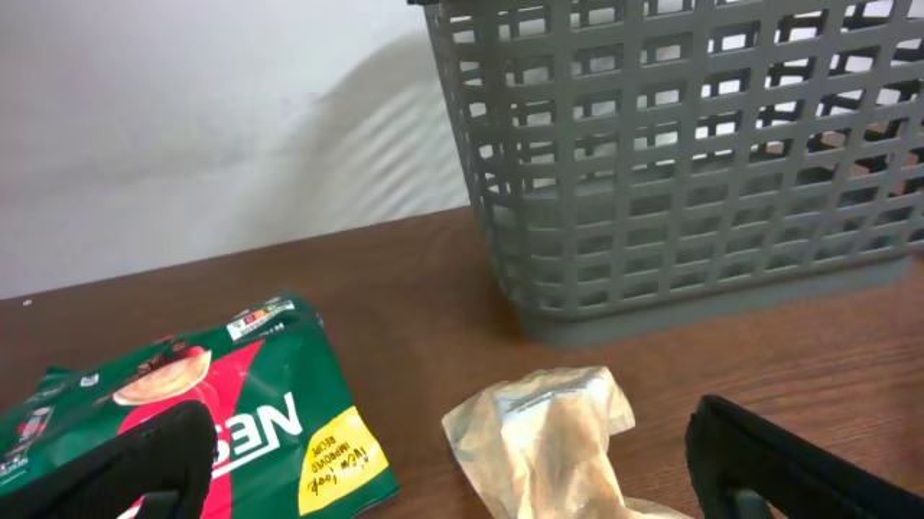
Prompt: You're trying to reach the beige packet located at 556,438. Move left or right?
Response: Right

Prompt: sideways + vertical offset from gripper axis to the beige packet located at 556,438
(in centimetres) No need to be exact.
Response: Right: 5 centimetres and down: 12 centimetres

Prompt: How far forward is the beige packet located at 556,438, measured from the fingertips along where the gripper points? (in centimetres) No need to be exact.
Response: About 10 centimetres

